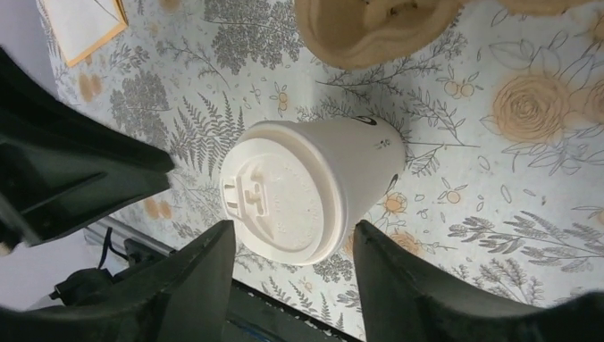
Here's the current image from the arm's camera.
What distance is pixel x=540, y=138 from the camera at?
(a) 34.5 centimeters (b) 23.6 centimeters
b
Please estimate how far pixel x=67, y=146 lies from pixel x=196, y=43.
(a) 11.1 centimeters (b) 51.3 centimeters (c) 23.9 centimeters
c
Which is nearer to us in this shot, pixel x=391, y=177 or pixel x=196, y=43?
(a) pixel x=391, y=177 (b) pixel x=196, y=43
a
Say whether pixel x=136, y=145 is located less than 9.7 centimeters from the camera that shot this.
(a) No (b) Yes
a
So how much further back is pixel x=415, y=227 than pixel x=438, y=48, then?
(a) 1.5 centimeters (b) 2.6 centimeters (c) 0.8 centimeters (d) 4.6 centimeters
d
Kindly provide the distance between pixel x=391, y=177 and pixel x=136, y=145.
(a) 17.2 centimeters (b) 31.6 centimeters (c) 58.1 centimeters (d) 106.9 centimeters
a
